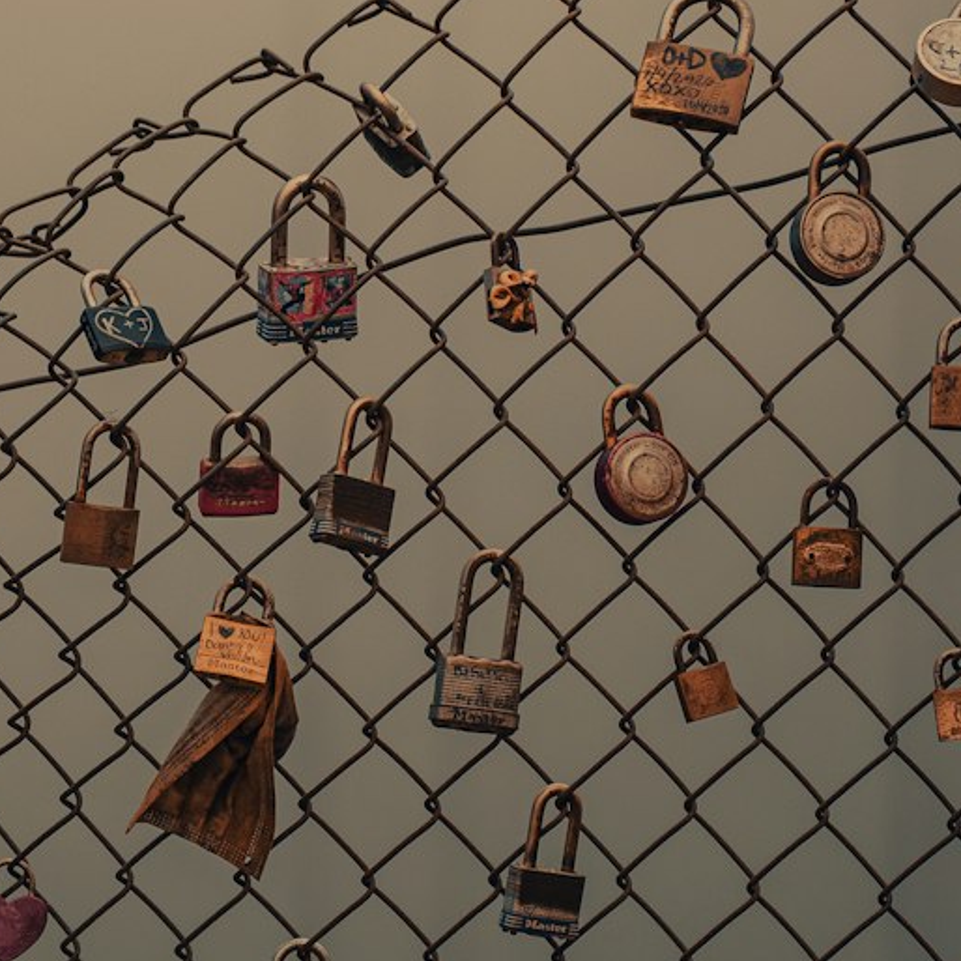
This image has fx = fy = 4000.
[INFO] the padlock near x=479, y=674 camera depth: 2.06 meters
